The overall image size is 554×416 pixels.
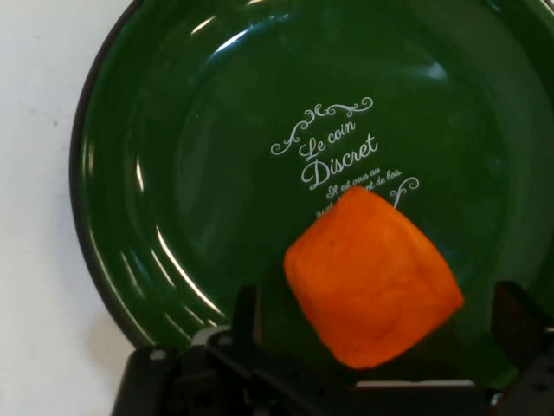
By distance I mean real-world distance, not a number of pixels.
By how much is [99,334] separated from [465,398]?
0.18 m

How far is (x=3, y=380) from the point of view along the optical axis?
23.6 centimetres

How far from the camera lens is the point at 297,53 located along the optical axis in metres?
0.26

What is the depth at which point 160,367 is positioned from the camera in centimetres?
11.9

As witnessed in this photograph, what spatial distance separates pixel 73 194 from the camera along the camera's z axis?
232mm

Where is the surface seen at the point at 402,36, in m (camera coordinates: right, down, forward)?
(0.060, -0.083, 0.256)

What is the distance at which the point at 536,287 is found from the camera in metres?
0.22

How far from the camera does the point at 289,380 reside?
0.11 m

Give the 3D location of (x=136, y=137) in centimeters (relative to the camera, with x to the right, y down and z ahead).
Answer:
(-6.7, -3.3, 25.1)

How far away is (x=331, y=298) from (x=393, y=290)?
0.072 feet

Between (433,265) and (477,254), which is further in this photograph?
(477,254)

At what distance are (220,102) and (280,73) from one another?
0.03 meters

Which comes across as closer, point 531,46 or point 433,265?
point 433,265

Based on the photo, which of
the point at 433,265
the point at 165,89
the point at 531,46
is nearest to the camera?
the point at 433,265

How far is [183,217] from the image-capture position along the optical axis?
247 millimetres

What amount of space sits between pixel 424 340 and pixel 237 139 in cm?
12.6

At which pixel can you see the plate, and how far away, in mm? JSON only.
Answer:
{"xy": [208, 174], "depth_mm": 253}

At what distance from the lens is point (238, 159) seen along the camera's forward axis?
0.833 feet
